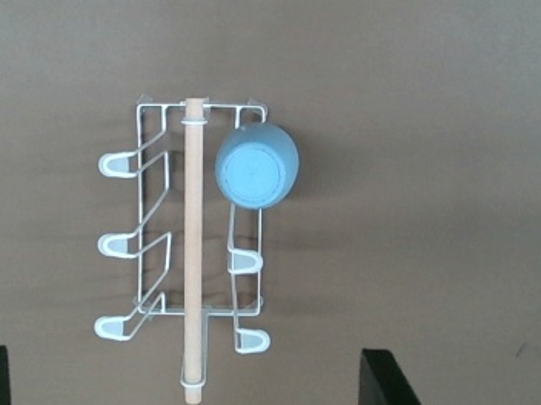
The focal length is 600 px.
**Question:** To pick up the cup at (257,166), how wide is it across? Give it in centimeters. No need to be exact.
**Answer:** about 7 cm

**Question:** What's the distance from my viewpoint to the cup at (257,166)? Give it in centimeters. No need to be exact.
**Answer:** about 47 cm

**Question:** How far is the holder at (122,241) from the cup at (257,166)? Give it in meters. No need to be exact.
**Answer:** about 0.13 m

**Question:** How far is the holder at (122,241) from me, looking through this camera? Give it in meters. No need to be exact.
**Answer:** about 0.49 m

